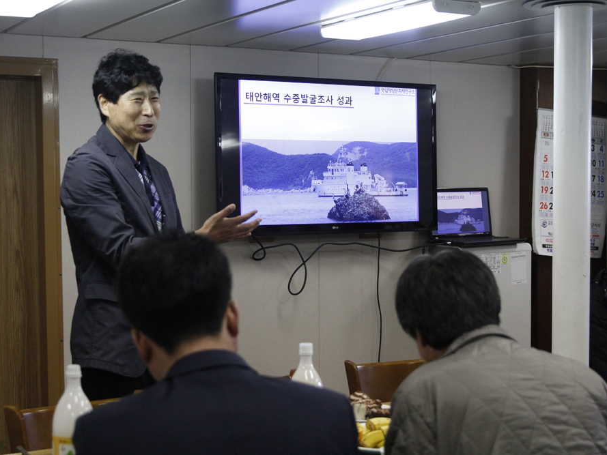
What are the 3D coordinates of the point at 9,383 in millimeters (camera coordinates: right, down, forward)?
(-1644, 873, 3789)

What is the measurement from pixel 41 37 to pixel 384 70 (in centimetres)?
208

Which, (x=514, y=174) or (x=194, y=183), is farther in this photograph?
(x=514, y=174)

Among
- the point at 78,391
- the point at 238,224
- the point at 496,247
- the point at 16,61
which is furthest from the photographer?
the point at 496,247

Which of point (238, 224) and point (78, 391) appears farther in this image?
point (238, 224)

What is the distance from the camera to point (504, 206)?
15.8ft

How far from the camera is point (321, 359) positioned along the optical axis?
14.2 ft

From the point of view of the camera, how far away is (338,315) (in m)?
4.37

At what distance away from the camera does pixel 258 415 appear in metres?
0.91

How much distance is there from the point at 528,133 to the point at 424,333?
148 inches

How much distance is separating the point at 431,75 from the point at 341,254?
1.35 metres

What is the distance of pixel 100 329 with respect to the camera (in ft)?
6.70

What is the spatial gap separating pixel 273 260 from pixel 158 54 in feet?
4.57

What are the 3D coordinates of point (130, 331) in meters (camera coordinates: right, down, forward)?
(-0.53, 0.32, 2.06)

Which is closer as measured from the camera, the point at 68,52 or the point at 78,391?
the point at 78,391

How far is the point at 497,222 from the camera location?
4.78 meters

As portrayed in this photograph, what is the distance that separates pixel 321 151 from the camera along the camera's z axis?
4129mm

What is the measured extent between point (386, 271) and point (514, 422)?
3268 mm

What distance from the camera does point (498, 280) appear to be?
4.41m

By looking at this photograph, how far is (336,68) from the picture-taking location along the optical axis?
169 inches

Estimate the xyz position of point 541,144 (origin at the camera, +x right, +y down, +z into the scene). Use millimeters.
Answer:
(1633, -568, 4672)

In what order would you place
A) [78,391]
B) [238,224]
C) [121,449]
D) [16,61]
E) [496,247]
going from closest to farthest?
[121,449] → [78,391] → [238,224] → [16,61] → [496,247]

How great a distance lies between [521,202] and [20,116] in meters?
3.32
